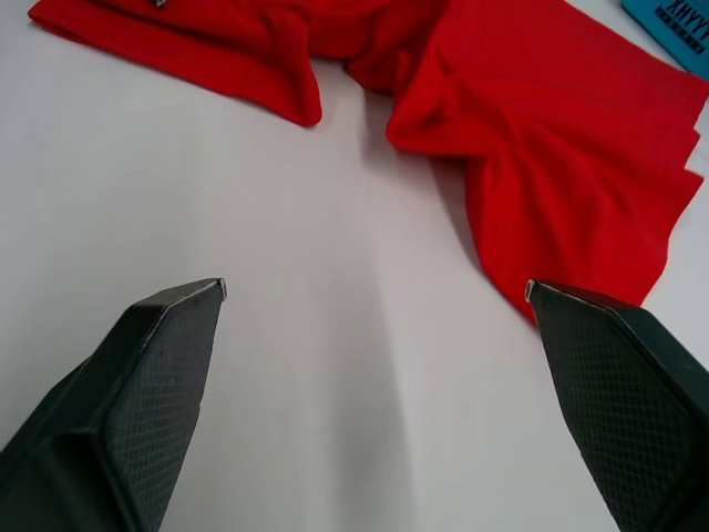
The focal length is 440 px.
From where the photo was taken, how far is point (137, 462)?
0.061m

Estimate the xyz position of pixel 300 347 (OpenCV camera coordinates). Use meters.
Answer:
(-0.017, 0.028, 0.140)

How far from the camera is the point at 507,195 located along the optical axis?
197mm

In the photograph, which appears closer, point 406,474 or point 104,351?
point 104,351

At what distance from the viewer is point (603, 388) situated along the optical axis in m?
0.071

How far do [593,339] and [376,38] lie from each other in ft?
0.603

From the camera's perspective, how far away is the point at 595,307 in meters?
0.074

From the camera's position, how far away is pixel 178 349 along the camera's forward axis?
7.4 centimetres

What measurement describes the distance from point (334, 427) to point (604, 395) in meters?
0.080

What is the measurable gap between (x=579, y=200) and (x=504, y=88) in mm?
79

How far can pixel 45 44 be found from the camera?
18.0 cm

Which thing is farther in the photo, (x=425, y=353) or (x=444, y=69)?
(x=444, y=69)

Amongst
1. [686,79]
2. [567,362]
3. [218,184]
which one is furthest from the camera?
[686,79]

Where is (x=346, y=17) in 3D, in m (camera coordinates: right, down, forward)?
(-0.004, -0.112, 0.198)

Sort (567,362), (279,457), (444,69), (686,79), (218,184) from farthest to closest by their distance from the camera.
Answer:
(686,79) > (444,69) > (218,184) > (279,457) > (567,362)

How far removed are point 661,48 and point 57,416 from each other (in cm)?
47.4

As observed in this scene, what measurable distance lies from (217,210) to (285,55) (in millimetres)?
83

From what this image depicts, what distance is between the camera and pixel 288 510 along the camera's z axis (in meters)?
0.113

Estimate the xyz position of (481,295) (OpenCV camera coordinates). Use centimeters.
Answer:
(5.0, 1.3, 17.1)

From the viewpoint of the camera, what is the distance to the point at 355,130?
20.3cm

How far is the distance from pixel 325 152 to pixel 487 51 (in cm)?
13.8

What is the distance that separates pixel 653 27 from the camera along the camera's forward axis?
1.198 ft

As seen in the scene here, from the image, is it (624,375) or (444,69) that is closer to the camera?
(624,375)
